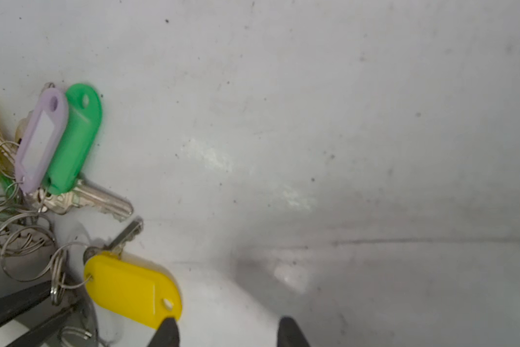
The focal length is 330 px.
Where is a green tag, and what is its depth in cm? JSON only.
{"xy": [83, 97], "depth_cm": 13.8}
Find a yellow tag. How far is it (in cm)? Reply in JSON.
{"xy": [128, 289], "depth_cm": 13.2}
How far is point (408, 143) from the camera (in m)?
0.084
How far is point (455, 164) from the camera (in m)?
0.080
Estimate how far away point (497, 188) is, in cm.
7.6
